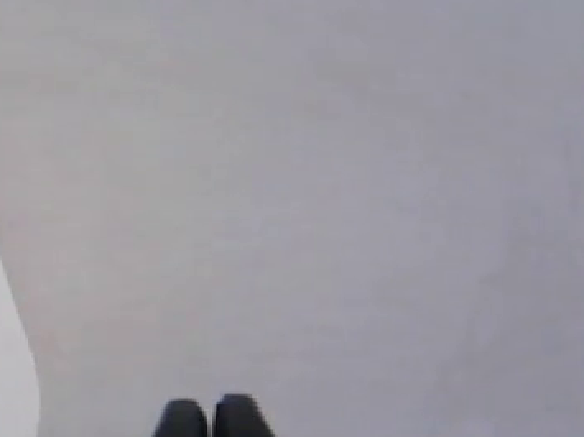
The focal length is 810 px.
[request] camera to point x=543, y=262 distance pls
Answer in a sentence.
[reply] In camera coordinates, point x=543, y=262 has a depth of 28.0cm.
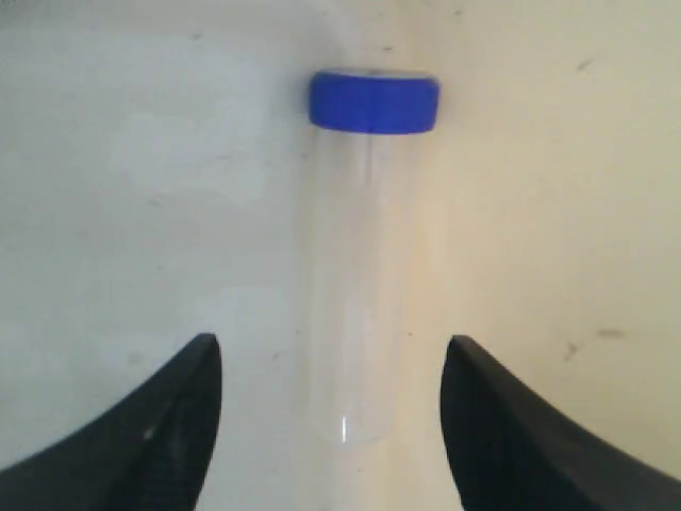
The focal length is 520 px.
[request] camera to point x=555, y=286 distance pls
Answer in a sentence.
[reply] In camera coordinates, point x=555, y=286 has a depth of 11.8cm.
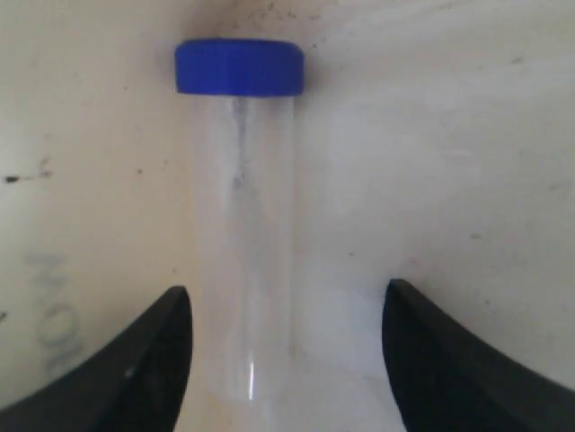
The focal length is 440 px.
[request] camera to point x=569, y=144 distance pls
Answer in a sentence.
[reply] In camera coordinates, point x=569, y=144 has a depth of 9.9cm.
